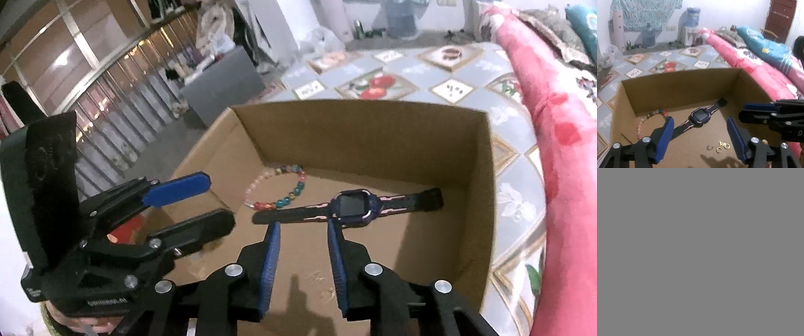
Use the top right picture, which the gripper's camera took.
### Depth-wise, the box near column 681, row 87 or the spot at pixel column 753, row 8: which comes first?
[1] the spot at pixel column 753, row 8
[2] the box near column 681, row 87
2

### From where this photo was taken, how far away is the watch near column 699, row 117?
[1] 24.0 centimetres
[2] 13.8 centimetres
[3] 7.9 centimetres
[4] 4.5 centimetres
1

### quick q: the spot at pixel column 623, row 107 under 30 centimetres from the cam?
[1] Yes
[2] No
1

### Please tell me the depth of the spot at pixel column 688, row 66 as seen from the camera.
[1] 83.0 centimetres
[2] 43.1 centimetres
2

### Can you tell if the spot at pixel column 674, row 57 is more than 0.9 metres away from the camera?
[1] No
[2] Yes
1

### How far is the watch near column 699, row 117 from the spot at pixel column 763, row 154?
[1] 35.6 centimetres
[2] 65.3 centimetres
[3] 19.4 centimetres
3

